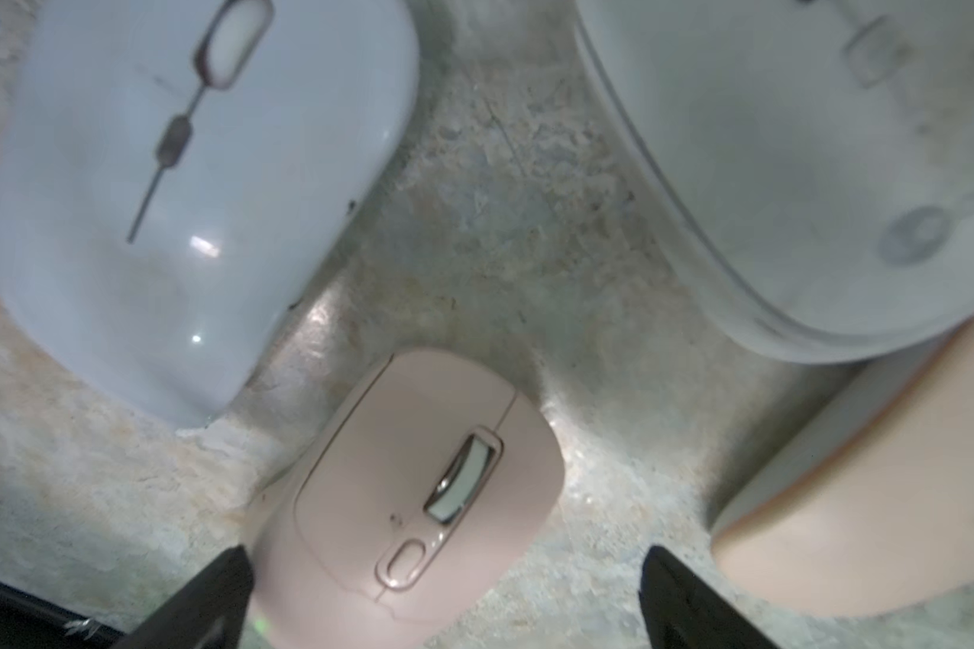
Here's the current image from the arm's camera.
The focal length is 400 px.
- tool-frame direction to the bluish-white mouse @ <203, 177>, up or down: up
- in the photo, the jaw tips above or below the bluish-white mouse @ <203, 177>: below
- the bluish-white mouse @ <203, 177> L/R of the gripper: left
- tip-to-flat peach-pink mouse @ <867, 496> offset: right: 101mm, up: 14mm, forward: 5mm
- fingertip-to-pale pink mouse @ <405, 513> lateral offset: left: 9mm
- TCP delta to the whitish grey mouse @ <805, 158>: right: 56mm, up: 83mm, forward: 4mm
